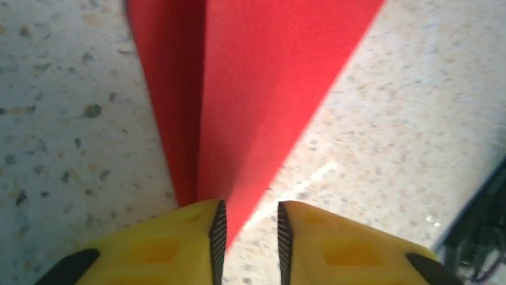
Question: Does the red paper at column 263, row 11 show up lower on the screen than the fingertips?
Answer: No.

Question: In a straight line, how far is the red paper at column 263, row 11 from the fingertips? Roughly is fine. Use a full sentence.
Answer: From the end effector fingertips to the red paper at column 263, row 11 it is 2 inches.

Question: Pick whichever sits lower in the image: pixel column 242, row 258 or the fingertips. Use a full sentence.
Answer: In the image, pixel column 242, row 258 appears lower than the fingertips.

